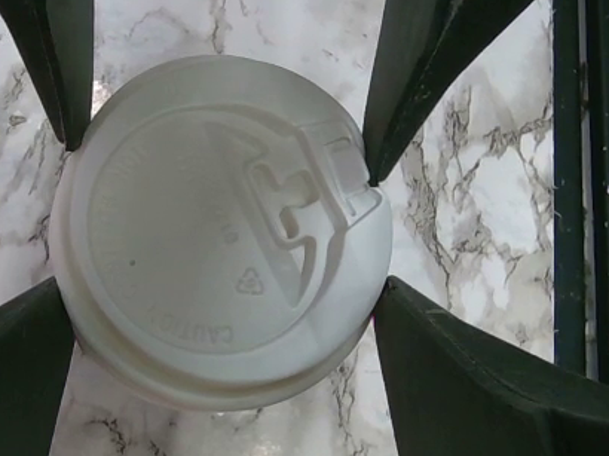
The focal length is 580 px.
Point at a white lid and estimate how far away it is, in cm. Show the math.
Location: (220, 226)
Edges: (152, 70), (284, 398)
Size in the image = sqrt((284 - 152)^2 + (398 - 70)^2) = 354 px
True size: about 8.4 cm
Distance = focal length * true size / size in the image = 580 * 8.4 / 354 = 13.8 cm
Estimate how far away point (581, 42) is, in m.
0.357
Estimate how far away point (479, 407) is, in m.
0.084
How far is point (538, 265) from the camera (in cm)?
30.2
